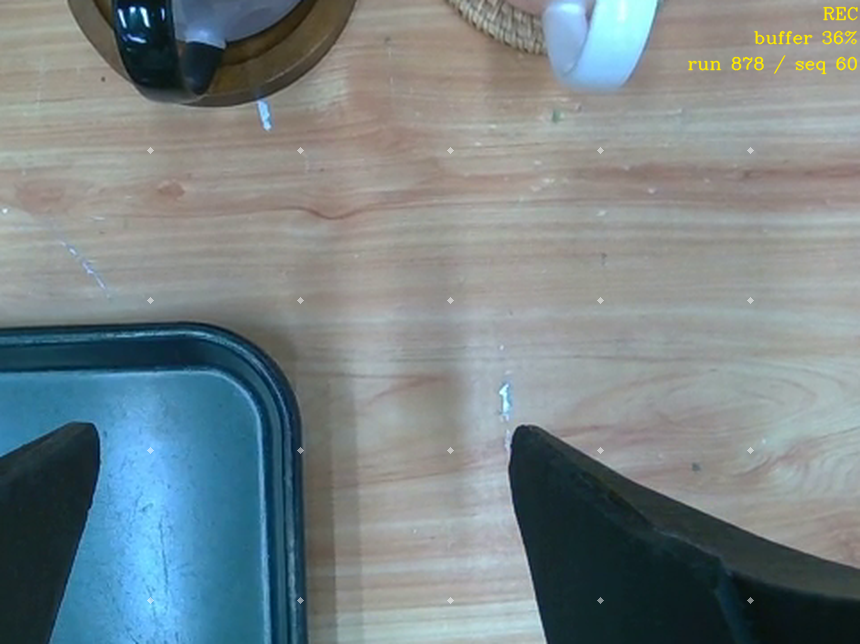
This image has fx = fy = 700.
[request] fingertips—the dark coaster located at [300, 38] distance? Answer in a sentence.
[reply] From the fingertips, the distance to the dark coaster located at [300, 38] comes to 16.1cm.
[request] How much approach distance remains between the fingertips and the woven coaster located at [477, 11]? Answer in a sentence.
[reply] In the gripper's forward direction, the gap from the tips to the woven coaster located at [477, 11] measures 16.9cm.
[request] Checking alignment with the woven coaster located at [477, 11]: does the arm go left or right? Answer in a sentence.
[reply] The woven coaster located at [477, 11] lies to the gripper's right.
